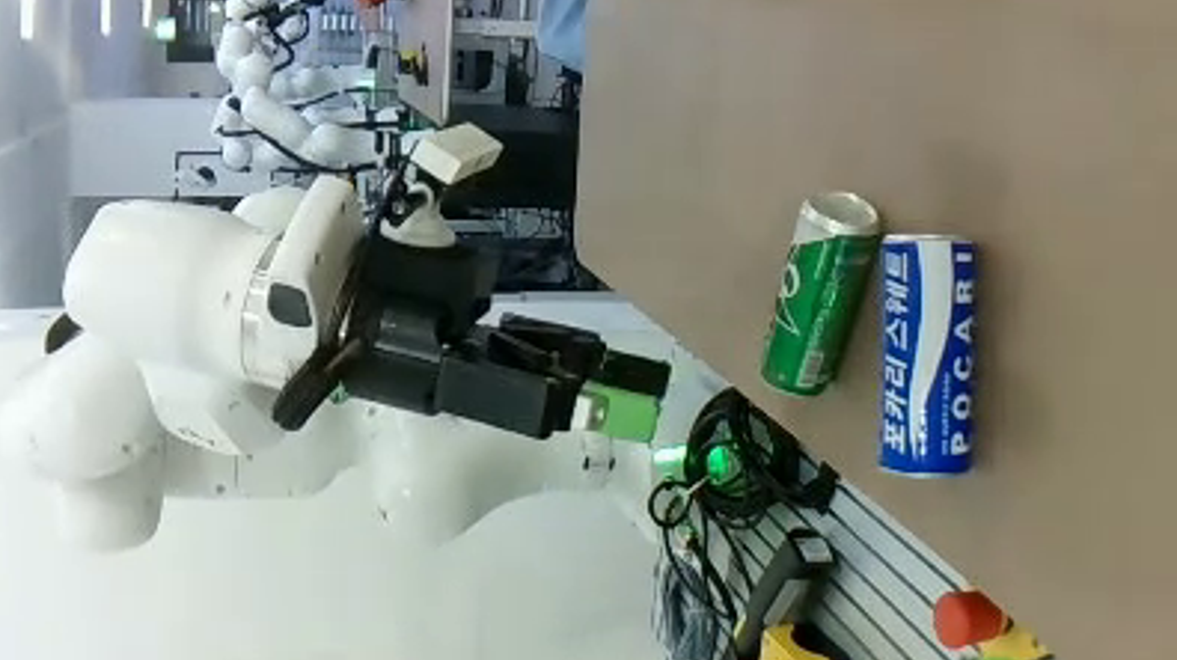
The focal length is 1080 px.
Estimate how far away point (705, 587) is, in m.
1.20
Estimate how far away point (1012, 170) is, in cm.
54.6
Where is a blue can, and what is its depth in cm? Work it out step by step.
Position in the image: (925, 269)
Edge pixels: (928, 236), (928, 477)
Span in the image = 477 - 236 = 241 px
Actual span ≈ 13.1 cm
Distance = focal length * actual span / span in the image = 1080 * 13.1 / 241 = 58.7 cm
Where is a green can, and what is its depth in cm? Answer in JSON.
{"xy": [839, 230], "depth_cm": 65.7}
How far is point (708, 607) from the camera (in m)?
1.21
